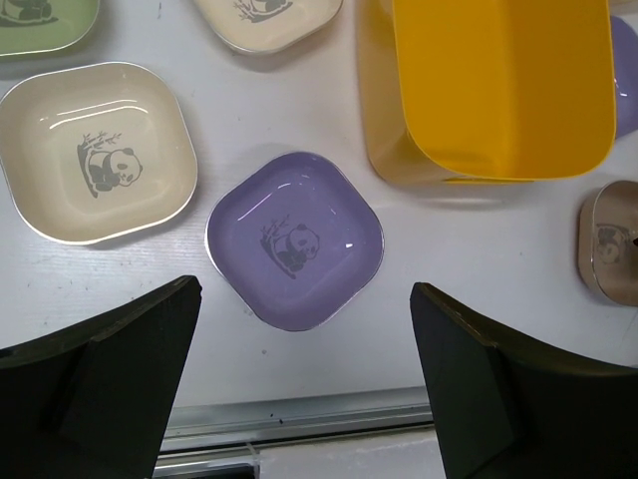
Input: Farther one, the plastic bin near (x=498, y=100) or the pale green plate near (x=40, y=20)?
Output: The plastic bin
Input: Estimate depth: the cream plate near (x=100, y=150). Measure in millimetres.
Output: 349 millimetres
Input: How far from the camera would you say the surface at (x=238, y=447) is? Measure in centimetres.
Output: 37 centimetres
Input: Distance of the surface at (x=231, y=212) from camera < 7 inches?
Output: No
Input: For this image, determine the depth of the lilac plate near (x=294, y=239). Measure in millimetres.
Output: 384 millimetres
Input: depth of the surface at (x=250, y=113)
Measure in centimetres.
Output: 38 centimetres
